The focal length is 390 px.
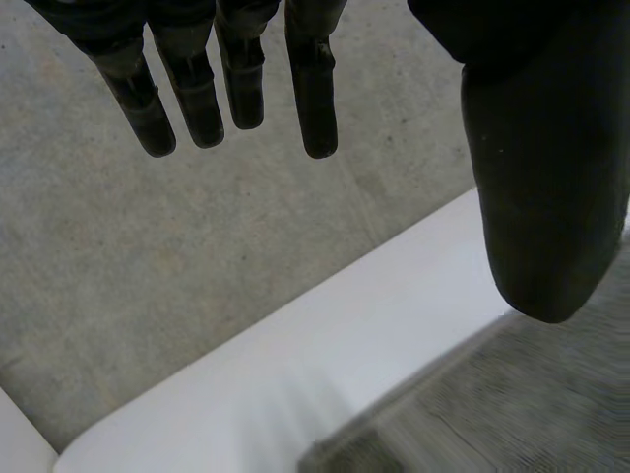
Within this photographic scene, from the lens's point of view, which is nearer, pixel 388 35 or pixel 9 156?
pixel 9 156

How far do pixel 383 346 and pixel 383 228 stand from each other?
303 mm

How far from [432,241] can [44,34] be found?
0.59 metres

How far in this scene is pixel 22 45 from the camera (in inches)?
18.93

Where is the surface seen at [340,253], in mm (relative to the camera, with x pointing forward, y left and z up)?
(646, -40, -23)

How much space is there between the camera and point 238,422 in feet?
1.29

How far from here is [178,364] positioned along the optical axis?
1.909 ft

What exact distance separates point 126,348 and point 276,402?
285 mm

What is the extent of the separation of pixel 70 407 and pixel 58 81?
0.45 meters

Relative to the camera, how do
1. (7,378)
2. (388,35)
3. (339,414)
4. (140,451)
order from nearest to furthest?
1. (339,414)
2. (140,451)
3. (7,378)
4. (388,35)

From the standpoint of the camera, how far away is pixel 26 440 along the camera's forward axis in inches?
19.19

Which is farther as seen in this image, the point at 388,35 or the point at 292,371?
the point at 388,35

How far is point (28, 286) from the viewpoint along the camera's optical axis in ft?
1.68

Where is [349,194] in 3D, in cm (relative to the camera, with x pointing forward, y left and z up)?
(63.9, -5.6, 7.5)

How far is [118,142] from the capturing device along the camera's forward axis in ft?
1.72

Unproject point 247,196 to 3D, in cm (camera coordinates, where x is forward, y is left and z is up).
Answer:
(58.7, 10.4, 6.6)

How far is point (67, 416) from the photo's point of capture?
54.2 cm

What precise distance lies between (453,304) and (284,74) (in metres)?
0.41

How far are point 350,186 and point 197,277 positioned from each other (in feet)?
0.93

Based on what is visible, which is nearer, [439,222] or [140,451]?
[140,451]

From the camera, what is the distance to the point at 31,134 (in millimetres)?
494

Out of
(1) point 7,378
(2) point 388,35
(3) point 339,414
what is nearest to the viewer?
(3) point 339,414

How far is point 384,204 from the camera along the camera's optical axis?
66.2 cm
